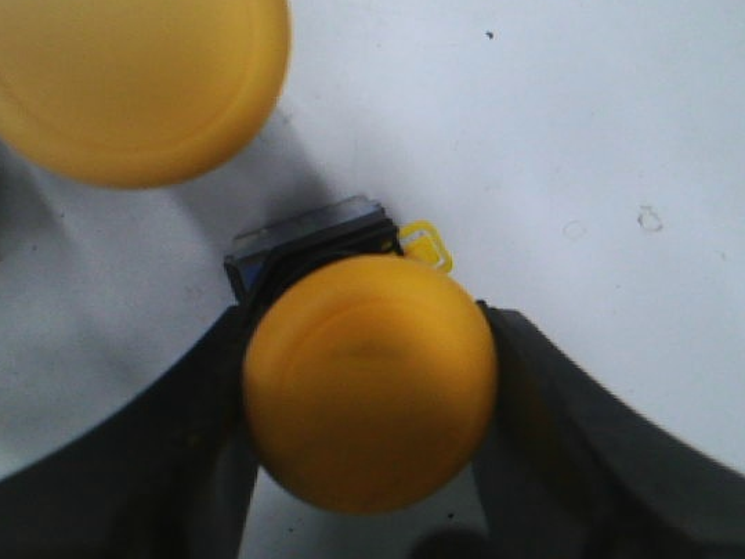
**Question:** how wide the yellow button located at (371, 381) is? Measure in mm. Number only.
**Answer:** 38

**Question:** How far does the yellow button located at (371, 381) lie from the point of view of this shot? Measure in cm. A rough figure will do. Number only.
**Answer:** 10

